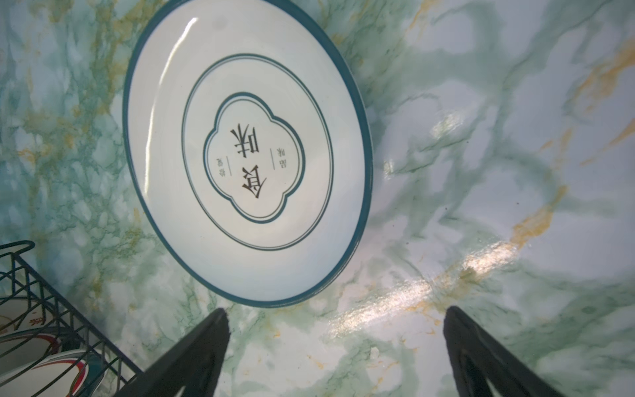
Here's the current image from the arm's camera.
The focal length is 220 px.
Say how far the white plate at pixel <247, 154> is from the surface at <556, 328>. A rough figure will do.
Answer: About 20 centimetres, straight-line.
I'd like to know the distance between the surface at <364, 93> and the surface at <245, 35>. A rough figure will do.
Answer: Straight line: 7 centimetres.
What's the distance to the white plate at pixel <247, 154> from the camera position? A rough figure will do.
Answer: Looks like 15 centimetres.
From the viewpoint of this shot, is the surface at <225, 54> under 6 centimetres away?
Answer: Nope.
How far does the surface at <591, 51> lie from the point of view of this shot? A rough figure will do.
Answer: That's 9 centimetres.
